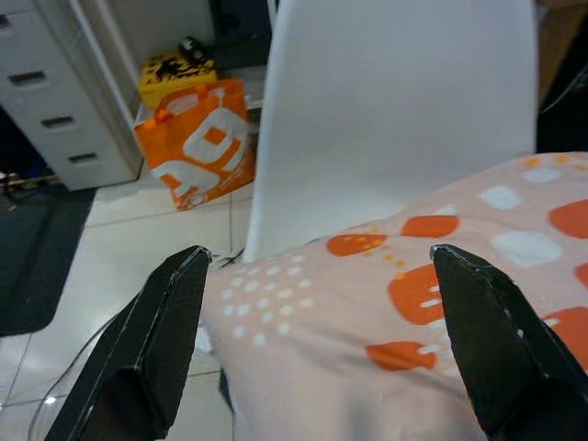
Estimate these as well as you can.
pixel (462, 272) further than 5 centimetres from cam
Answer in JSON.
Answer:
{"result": true}
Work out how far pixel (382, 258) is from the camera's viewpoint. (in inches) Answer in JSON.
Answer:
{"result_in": 17.0}
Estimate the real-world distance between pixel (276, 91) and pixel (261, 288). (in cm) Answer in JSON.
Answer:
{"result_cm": 23.7}
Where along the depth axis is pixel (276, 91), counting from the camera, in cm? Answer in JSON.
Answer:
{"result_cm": 45.0}
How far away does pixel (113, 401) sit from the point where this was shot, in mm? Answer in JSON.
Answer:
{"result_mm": 64}
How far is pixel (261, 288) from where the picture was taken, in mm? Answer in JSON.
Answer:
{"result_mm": 449}
